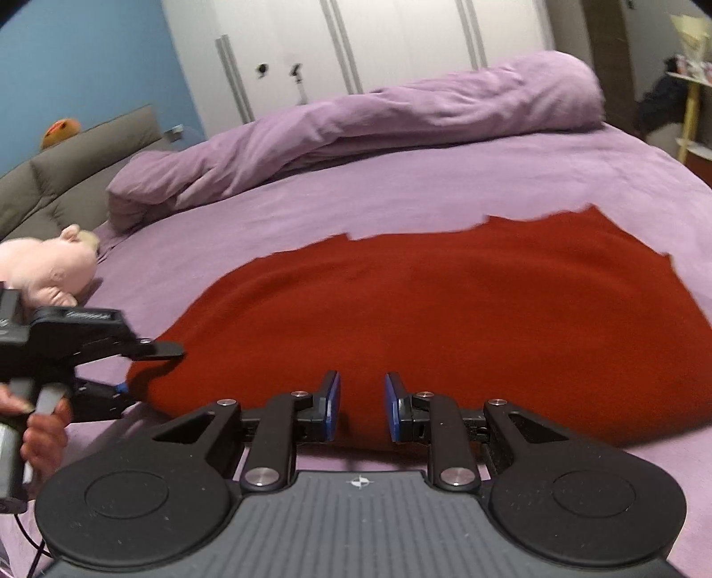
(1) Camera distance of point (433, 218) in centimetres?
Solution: roughly 39.6 cm
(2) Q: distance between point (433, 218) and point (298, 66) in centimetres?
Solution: roughly 191.5 cm
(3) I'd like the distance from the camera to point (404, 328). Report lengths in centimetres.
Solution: roughly 20.7 cm
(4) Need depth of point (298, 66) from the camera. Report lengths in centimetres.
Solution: roughly 165.8 cm
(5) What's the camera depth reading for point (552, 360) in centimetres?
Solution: roughly 16.5 cm
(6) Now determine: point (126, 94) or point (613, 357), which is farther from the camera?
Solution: point (126, 94)
